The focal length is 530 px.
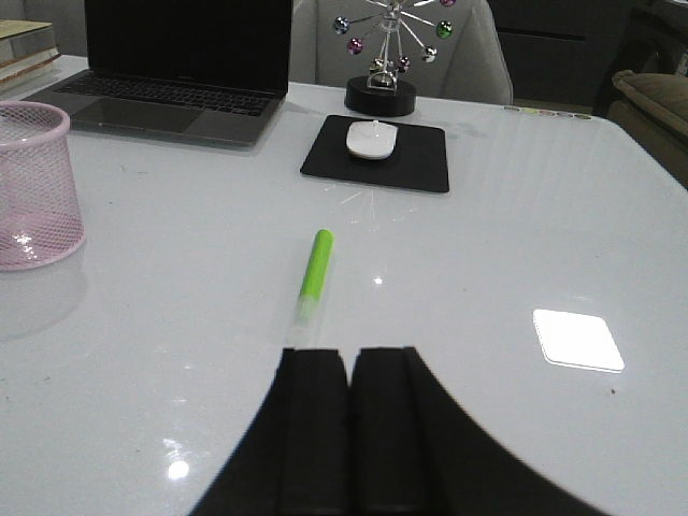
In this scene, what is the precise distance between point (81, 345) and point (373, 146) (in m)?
0.383

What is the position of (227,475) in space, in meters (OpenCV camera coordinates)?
(-0.016, 0.033, 0.076)

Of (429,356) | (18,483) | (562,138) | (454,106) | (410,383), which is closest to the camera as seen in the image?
(410,383)

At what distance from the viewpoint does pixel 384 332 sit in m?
0.369

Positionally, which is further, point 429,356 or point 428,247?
point 428,247

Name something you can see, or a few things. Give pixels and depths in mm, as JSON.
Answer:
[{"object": "green marker", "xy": [317, 270], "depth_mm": 400}, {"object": "pink holder", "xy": [32, 187], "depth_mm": 368}]

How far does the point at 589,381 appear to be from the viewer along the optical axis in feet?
1.137

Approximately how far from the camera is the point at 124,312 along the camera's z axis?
36.4 cm

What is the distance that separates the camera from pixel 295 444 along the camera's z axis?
0.276 ft

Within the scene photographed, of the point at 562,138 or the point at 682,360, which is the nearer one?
the point at 682,360

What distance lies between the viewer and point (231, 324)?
36.3cm

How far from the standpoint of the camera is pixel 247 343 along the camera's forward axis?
1.142 feet

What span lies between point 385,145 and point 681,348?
355 millimetres

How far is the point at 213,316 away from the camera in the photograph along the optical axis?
0.368 metres

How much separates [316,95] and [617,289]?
1.774ft

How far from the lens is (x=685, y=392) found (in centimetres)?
34.6

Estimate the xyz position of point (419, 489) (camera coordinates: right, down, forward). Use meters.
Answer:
(0.011, 0.035, 0.077)

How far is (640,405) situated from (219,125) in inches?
20.60
